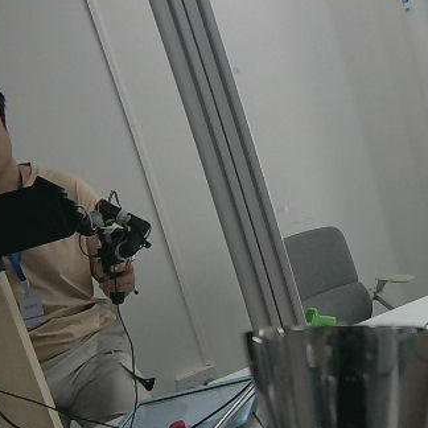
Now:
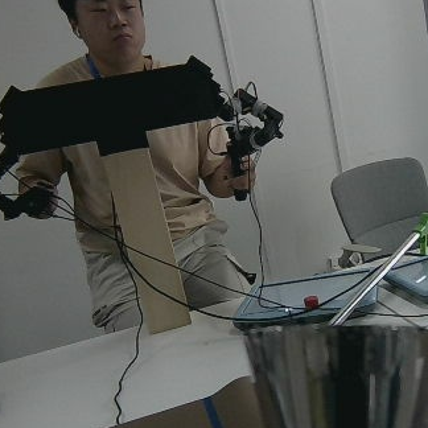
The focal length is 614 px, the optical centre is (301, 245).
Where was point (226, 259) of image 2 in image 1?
[120, 367]
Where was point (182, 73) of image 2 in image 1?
[30, 195]
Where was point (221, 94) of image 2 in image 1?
[78, 210]
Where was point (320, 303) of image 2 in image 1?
out of view
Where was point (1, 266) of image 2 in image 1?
out of view
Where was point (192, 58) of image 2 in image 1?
[38, 178]
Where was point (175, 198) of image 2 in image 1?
[63, 308]
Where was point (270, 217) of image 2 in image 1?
[196, 296]
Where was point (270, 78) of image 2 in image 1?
[183, 157]
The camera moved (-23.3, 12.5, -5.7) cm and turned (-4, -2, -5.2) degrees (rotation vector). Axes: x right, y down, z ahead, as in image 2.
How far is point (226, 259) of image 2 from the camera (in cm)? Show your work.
Match in image 1: (120, 367)
Lens distortion: small
With the camera's turn undone = (120, 367) rotated by (4, 2, 5.2) degrees = (137, 307)
Shift in x = 137 - 226 = -89 px
Pixels from centre = 137 - 301 = -164 px
Depth = (focal length * move right - pixels from centre * move ahead) / shift = (614 * (-23.3) - (-164) * (-5.7)) / (-89) = (-14306.2 - 934.8) / (-89) = -15241 / (-89) = 171.2 cm
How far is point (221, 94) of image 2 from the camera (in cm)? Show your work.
Match in image 1: (78, 210)
Lens distortion: small
With the camera's turn undone = (78, 210) rotated by (4, 2, 5.2) degrees = (106, 148)
Shift in x = 106 - 221 = -115 px
Pixels from centre = 106 - 301 = -195 px
Depth = (focal length * move right - pixels from centre * move ahead) / shift = (614 * (-23.3) - (-195) * (-5.7)) / (-115) = (-14306.2 - 1111.5) / (-115) = -15417.7 / (-115) = 134.1 cm
